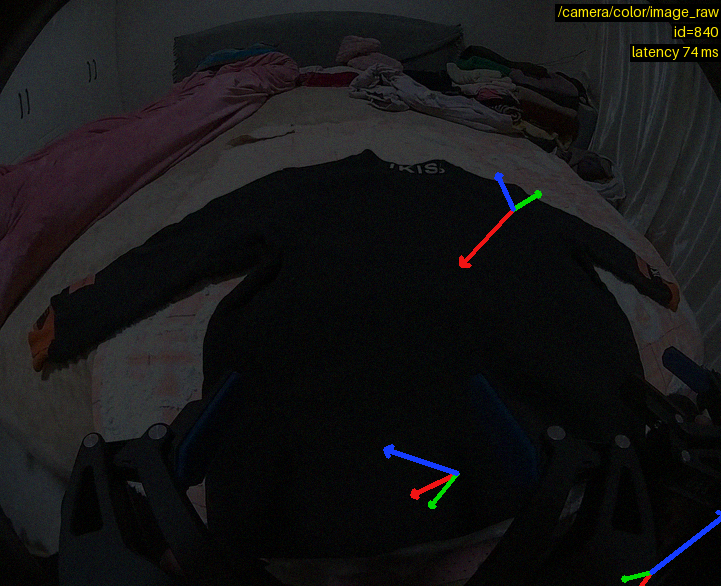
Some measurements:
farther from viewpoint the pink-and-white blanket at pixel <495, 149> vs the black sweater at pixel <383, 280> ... the pink-and-white blanket
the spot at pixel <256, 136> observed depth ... 51.0cm
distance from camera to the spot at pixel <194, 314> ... 19.9cm
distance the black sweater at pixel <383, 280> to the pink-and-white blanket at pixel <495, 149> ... 62.3cm
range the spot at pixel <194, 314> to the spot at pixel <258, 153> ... 38.8cm
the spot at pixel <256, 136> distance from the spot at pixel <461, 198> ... 46.3cm
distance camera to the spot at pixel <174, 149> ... 46.5cm
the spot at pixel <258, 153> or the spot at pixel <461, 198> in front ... the spot at pixel <461, 198>
